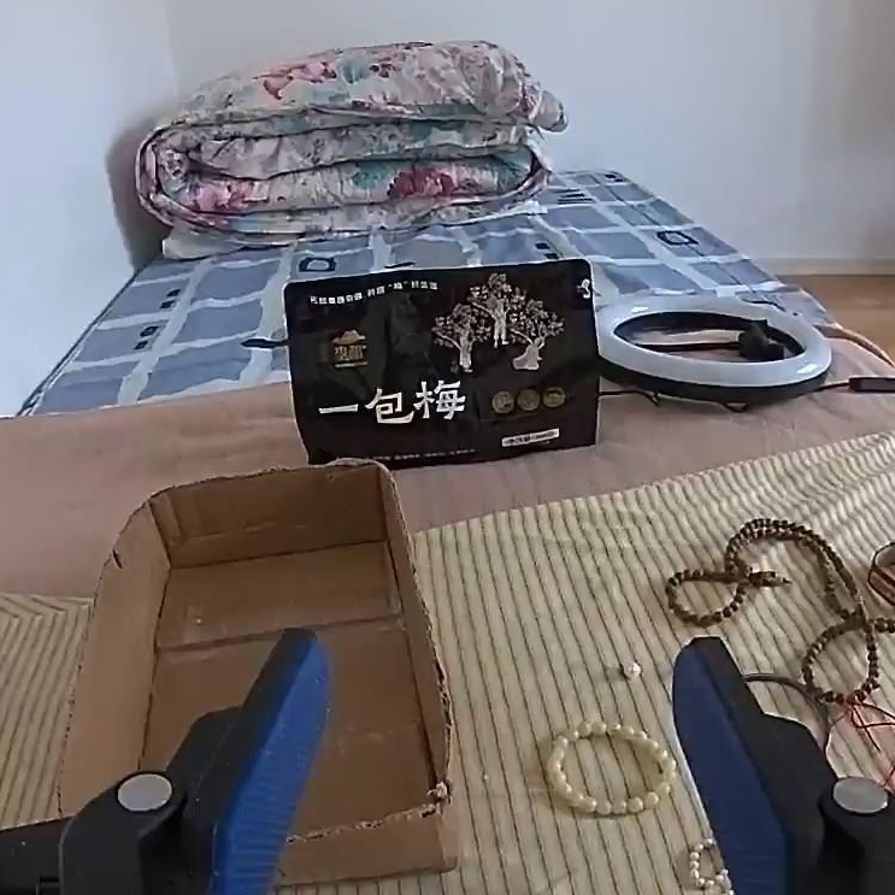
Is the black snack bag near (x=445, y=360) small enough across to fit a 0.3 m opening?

yes

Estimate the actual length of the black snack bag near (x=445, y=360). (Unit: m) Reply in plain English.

Around 0.234 m, longest side.

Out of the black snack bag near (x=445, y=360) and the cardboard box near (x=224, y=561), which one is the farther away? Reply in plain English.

Looks like the black snack bag.

